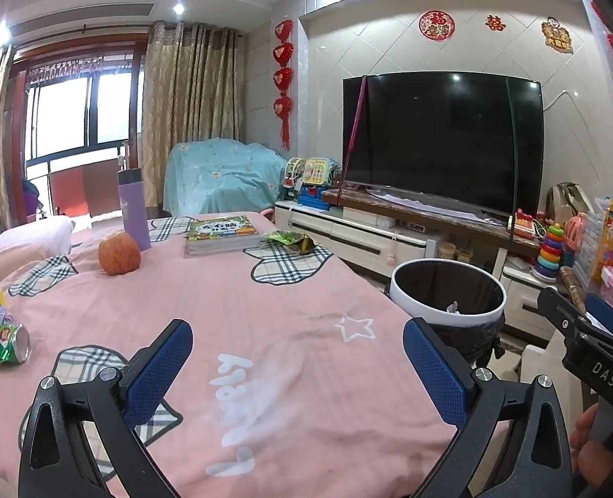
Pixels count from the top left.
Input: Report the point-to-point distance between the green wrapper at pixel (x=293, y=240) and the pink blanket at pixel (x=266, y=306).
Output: My estimate is 9 inches.
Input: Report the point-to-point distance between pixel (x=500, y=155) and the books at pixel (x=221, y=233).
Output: My estimate is 49 inches.
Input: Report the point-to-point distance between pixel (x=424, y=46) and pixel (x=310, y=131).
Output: My estimate is 46 inches.
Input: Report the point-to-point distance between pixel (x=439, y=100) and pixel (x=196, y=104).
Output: My estimate is 87 inches.
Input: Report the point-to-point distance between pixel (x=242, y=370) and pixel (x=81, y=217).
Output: My estimate is 155 inches.
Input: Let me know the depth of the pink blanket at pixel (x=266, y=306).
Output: Looks like 14 inches.
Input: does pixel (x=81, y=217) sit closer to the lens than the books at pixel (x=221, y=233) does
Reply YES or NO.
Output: NO
